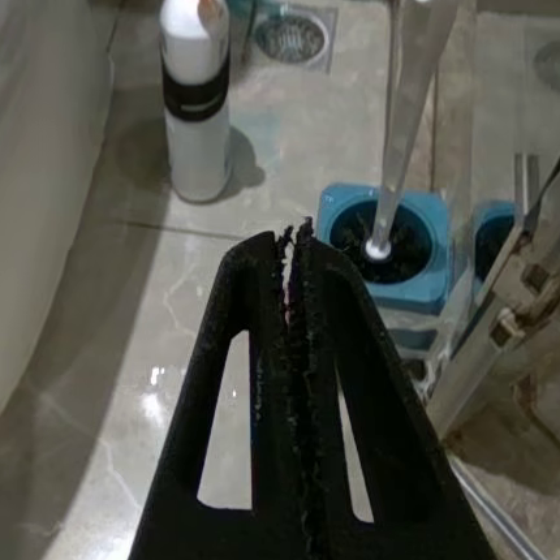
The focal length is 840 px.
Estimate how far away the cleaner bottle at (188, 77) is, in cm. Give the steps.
Physical size ≈ 5.9 cm
Edge pixels: (162, 77), (229, 77)
Apparent size = 229 - 162 = 67 px
Distance = focal length · physical size / apparent size = 840 · 5.9 / 67 = 74.0 cm
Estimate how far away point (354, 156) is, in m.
0.901
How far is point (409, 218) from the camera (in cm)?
65.0
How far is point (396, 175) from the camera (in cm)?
54.8
